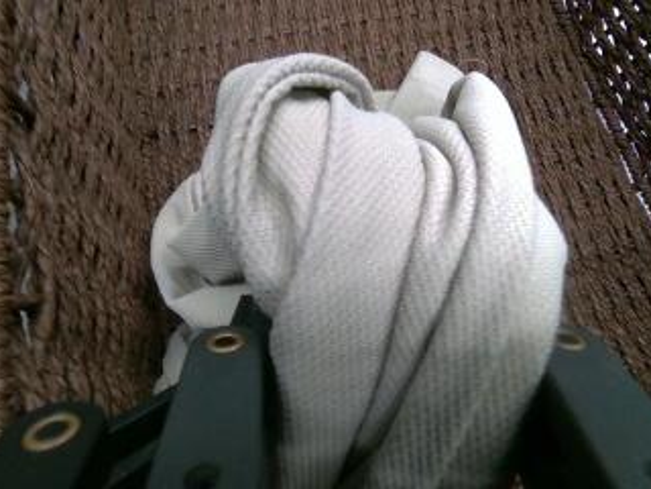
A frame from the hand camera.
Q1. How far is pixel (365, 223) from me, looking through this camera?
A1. Approximately 7.0 centimetres.

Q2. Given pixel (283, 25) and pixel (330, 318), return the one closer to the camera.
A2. It's pixel (330, 318).

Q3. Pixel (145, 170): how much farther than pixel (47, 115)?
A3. Close to 9.5 centimetres.

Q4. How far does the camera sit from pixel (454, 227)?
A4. Roughly 7.0 centimetres from the viewpoint.

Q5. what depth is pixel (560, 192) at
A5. 23.1 centimetres from the camera.

